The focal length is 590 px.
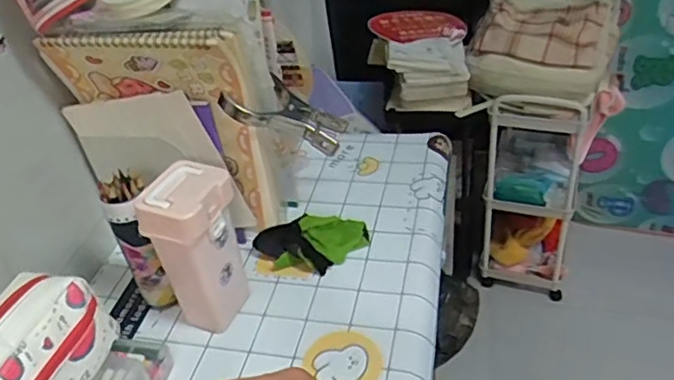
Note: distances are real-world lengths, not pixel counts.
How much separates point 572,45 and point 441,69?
0.918 feet

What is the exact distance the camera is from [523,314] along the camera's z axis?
1.609 meters

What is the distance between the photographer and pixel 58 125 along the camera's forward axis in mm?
668

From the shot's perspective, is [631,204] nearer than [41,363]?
No

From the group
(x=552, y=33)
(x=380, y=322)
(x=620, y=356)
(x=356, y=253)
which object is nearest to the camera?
(x=380, y=322)

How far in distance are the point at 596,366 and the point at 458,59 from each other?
3.079 feet

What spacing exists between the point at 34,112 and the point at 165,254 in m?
0.222

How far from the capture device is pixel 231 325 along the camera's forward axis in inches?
25.81

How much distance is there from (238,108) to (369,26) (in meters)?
0.929

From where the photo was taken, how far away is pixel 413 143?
0.904 m

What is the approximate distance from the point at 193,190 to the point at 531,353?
1.301m

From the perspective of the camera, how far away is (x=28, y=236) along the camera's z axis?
2.365 feet

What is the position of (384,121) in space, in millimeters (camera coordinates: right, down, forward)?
(116, -168, 1452)

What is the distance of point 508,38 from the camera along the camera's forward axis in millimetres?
1293

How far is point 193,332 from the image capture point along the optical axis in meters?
0.650

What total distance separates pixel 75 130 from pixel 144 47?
0.176m

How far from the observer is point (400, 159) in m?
0.877

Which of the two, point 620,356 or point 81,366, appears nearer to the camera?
point 81,366

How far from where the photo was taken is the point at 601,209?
70.80 inches

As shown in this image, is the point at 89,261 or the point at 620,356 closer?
the point at 89,261

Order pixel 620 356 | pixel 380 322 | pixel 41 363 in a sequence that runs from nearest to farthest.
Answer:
pixel 41 363, pixel 380 322, pixel 620 356

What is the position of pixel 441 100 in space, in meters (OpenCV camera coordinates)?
(0.236, -0.204, 1.337)

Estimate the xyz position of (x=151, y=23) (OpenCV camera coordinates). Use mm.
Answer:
(-187, -168, 595)
